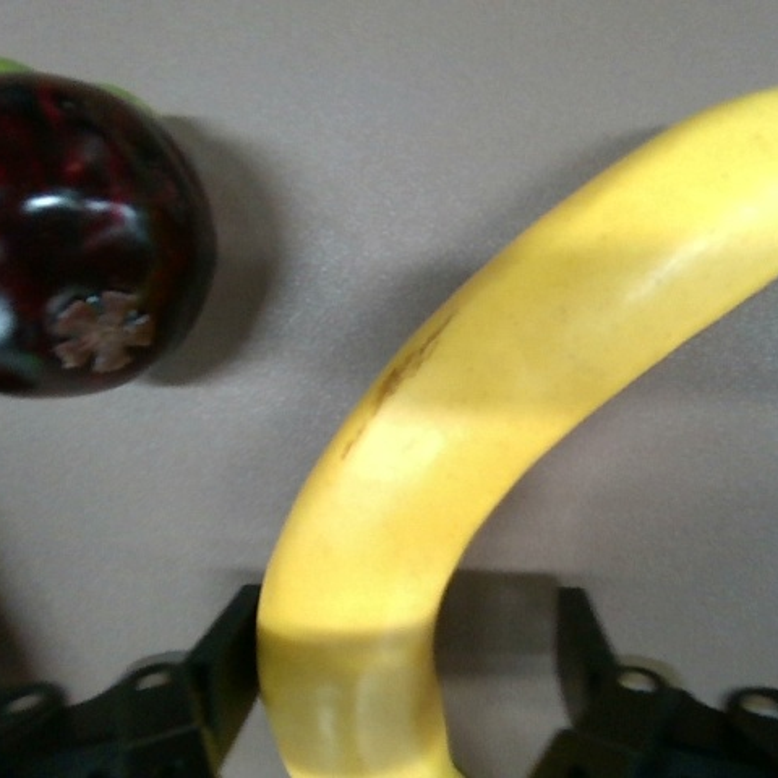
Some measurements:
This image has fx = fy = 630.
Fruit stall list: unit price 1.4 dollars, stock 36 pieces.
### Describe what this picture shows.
A curved yellow banana lies between the black jaws of a gripper over a plain grey surface, with a dark red, shiny round fruit-like object at the upper left.

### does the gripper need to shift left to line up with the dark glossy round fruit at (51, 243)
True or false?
True.

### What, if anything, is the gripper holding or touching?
Possibly touching the yellow banana

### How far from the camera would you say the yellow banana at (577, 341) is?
11.2 cm.

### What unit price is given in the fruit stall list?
The unit price given is 1.4 dollars.

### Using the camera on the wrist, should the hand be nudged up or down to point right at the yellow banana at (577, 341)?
Up.

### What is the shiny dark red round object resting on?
It is resting on a plain grey surface.

